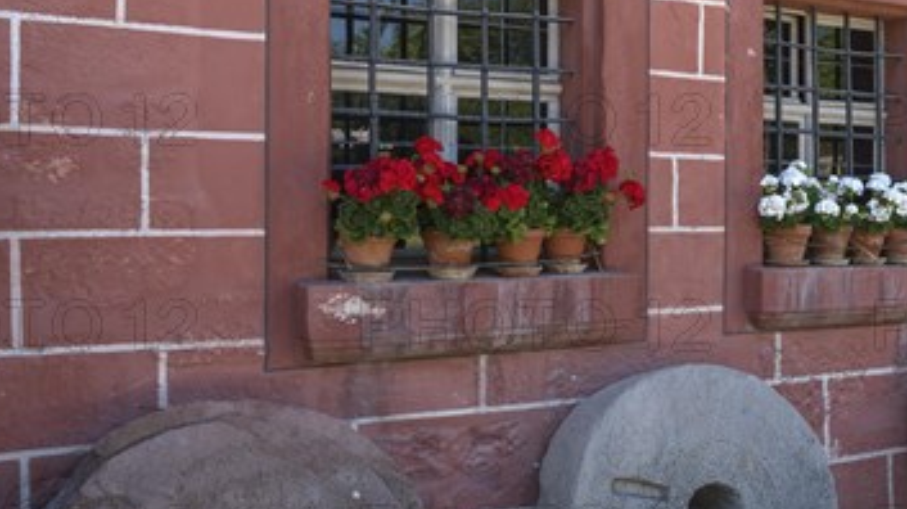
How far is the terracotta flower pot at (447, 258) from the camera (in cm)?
403.5
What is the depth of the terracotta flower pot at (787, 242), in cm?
491.4
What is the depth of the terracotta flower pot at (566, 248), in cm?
430.5
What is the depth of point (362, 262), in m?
3.865
